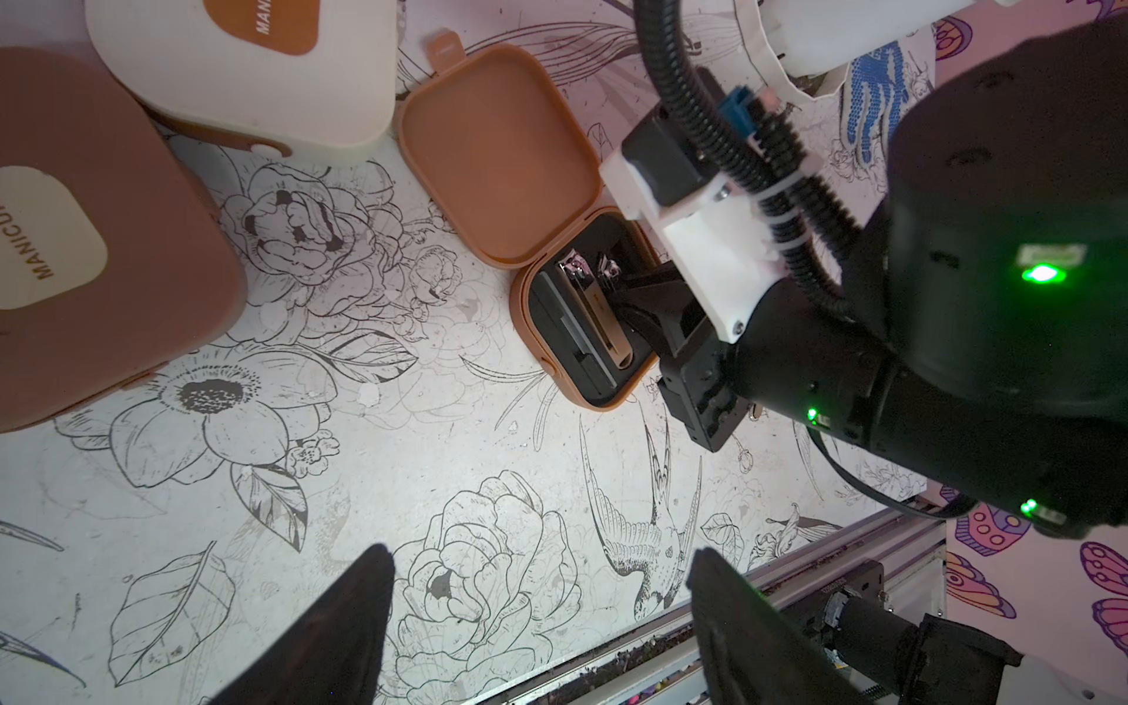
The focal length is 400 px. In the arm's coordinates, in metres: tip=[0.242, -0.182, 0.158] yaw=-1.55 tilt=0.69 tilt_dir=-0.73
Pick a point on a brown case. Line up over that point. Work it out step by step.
Brown case: at (499, 155)
Spot straight below the gripper: (417, 446)
Gap right in the image: about 0.047 m
Gap up in the image: about 0.163 m
Image right, in the arm's axes = (cos(yaw), sin(yaw)) = (cos(-1.55), sin(-1.55)) = (0.021, -1.000)
Image up, in the arm's axes = (-sin(yaw), cos(yaw)) = (1.000, 0.021)
Move = gap right * image right + gap up * image up = 0.047 * (0.021, -1.000) + 0.163 * (1.000, 0.021) = (0.164, -0.044) m
Target = tip + move = (0.242, -0.182) + (0.164, -0.044) = (0.406, -0.226) m
Distance to move = sqrt(0.164^2 + (-0.044)^2) = 0.170 m
Lined up already (within 0.02 m)? 0.170 >= 0.02, so no
